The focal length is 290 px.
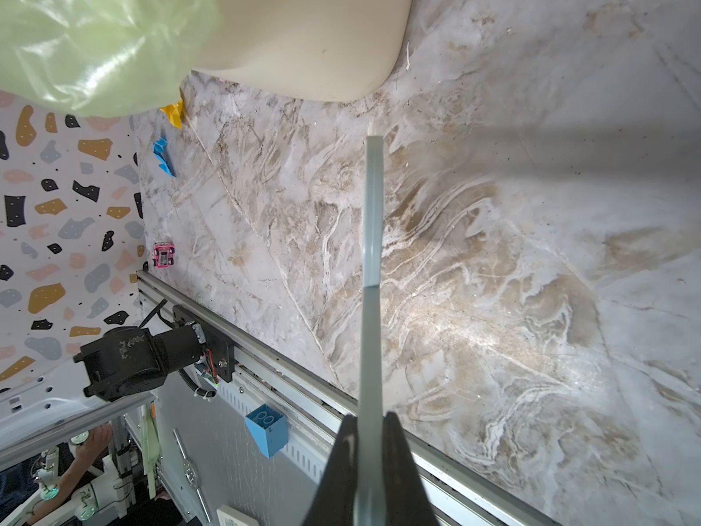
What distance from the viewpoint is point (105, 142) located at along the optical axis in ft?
2.120

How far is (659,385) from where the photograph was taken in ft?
0.524

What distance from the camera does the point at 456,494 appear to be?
261 millimetres

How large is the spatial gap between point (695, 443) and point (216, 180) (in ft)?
1.724

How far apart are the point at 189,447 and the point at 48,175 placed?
586 millimetres

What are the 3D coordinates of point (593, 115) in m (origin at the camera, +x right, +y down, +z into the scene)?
(0.142, -0.080, 0.162)

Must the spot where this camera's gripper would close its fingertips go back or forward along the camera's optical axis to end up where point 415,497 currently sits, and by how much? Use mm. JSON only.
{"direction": "back", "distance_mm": 33}

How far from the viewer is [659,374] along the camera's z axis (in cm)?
15.9

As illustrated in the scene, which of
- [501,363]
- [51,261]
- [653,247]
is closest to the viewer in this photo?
[653,247]

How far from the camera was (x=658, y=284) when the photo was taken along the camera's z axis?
15.4cm

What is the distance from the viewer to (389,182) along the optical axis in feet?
0.844

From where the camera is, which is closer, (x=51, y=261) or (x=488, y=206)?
(x=488, y=206)

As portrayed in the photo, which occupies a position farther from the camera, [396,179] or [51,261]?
[51,261]

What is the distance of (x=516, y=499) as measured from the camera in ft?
0.741

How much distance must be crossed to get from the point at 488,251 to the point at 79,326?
0.841 meters

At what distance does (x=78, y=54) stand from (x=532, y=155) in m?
0.222

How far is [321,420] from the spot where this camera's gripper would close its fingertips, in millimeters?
304

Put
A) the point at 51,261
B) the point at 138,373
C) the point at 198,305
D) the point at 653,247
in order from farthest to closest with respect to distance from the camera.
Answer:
the point at 51,261
the point at 198,305
the point at 138,373
the point at 653,247

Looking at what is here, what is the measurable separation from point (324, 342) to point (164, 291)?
46.3 cm

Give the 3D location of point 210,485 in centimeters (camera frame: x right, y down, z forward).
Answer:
(-28.5, 42.9, 63.2)

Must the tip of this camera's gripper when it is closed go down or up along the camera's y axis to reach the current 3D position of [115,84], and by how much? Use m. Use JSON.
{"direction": "up", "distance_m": 0.106}

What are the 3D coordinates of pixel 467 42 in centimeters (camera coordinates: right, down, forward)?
(8.2, -14.4, 20.1)

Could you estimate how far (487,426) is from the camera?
0.756 feet

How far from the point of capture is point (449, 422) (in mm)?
253

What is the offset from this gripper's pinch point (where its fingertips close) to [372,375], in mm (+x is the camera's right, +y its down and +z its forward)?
(2, -16, 0)

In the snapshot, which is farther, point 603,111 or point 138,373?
point 138,373

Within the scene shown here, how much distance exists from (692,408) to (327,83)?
0.952ft
